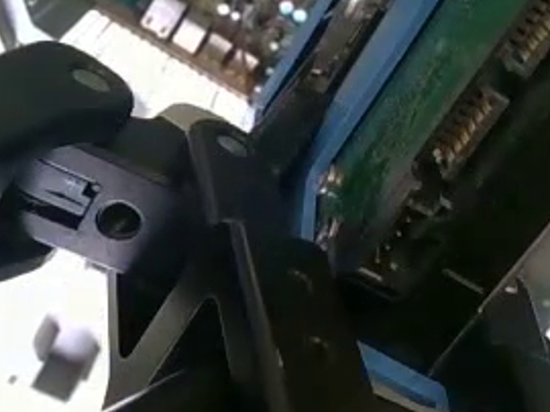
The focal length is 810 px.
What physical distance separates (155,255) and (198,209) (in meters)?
0.010

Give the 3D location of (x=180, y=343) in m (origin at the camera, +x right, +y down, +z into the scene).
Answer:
(-0.012, 0.017, 0.101)

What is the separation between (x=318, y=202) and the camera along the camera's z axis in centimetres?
13.5

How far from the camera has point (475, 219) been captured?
0.378 ft

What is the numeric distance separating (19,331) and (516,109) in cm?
58.0

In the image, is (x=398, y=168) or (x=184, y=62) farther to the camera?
(x=184, y=62)

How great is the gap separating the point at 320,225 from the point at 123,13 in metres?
0.358

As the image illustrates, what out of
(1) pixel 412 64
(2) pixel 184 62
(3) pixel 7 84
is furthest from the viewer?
(2) pixel 184 62

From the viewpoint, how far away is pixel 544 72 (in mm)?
107

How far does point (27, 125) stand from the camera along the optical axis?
3.89 inches

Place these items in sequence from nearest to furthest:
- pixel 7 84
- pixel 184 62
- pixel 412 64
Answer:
pixel 7 84
pixel 412 64
pixel 184 62

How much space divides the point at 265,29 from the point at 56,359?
31.4 cm

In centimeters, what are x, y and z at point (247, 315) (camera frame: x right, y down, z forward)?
(-0.3, 1.2, 8.9)

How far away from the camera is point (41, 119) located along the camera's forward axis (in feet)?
0.331

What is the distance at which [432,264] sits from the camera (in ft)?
0.388

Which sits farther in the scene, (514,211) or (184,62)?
(184,62)

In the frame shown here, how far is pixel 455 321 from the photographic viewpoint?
4.68 inches

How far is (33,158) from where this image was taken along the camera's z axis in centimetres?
10.0

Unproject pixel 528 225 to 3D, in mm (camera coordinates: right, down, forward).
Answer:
(36, 3, 113)

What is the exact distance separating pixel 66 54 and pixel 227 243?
1.54 inches

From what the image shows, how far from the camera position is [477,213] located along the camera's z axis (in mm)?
115

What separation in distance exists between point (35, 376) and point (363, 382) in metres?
0.613
